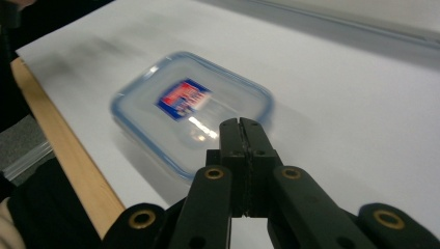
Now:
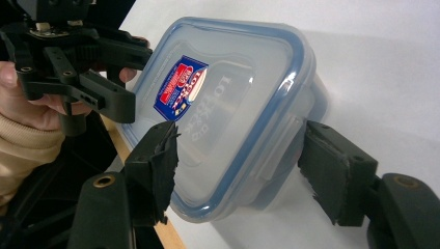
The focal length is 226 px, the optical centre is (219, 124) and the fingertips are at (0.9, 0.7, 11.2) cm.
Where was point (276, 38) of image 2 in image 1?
[256, 91]
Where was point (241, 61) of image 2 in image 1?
[234, 97]
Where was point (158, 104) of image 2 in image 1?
[160, 103]
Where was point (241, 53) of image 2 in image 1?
[235, 92]
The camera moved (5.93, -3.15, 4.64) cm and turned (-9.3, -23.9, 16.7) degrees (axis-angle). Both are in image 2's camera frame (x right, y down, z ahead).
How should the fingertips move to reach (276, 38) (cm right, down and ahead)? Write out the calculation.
Match in image 1: (256, 91)
Lens distortion: small
With the camera's turn undone = (256, 91) rotated by (9.3, 23.9, -16.7) degrees = (349, 16)
Disparity in x = 349 − 276 = 73 px
Pixels from centre = 349 − 219 = 130 px
Depth = (focal length × move right − pixels from centre × move ahead) ÷ disparity = (226 × 5.93 − 130 × 4.64) ÷ 73 = (1340.18 − 603.2) ÷ 73 = 736.98 ÷ 73 = 10.1 cm
Right of the camera = (x − centre x) × depth ÷ focal length = (276 − 219) × 10.1 ÷ 226 = 2.5 cm
Down from the camera = (y − centre y) × depth ÷ focal length = (38 − 124) × 10.1 ÷ 226 = -3.8 cm
Offset = (right, down, depth) − fingertips = (2.5, -3.8, 10.1) − (0.9, 0.7, 11.2) = (1.6, -4.5, -1.1) cm
Would the fingertips close on that exact spot? no
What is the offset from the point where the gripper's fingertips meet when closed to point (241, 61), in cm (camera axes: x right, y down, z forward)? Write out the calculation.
Match in image 1: (234, 97)
Lens distortion: small
With the camera's turn undone = (234, 97) rotated by (9.3, 23.9, -16.7) degrees = (323, 34)
Disparity in x = 323 − 241 = 82 px
Pixels from centre = 323 − 219 = 104 px
Depth = (focal length × move right − pixels from centre × move ahead) ÷ disparity = (226 × 5.93 − 104 × 4.64) ÷ 82 = (1340.18 − 482.56) ÷ 82 = 857.62 ÷ 82 = 10.5 cm
Right of the camera = (x − centre x) × depth ÷ focal length = (241 − 219) × 10.5 ÷ 226 = 1.0 cm
Down from the camera = (y − centre y) × depth ÷ focal length = (61 − 124) × 10.5 ÷ 226 = -2.9 cm
Offset = (right, down, depth) − fingertips = (1.0, -2.9, 10.5) − (0.9, 0.7, 11.2) = (0.1, -3.6, -0.7) cm
Would the fingertips close on that exact spot? no
